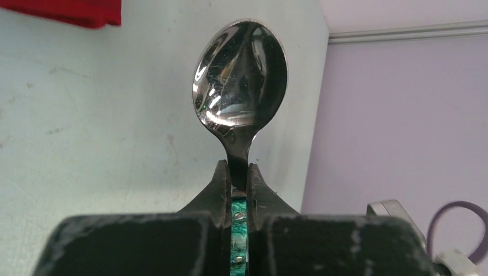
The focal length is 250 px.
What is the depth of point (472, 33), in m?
0.675
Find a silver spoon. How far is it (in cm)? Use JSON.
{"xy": [241, 72], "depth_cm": 12.4}
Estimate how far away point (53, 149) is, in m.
0.201
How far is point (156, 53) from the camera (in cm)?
27.2
